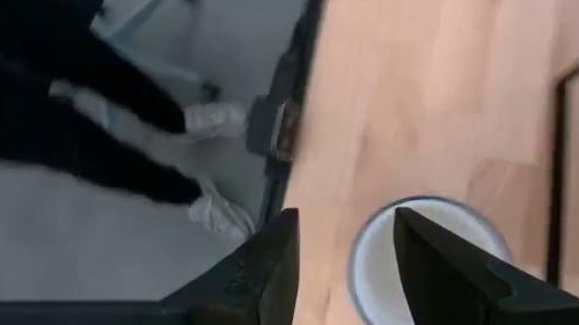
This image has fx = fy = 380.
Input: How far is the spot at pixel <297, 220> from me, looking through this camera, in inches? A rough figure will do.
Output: around 4 inches
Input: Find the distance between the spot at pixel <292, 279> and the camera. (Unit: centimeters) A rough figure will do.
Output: around 9 centimeters
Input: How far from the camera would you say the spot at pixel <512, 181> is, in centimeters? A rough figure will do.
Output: around 28 centimeters
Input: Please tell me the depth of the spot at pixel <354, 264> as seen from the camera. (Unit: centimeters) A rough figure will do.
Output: around 20 centimeters
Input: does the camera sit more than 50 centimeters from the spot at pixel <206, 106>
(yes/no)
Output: yes
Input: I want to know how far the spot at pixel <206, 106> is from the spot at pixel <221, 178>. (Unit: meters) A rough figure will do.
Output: around 0.23 meters
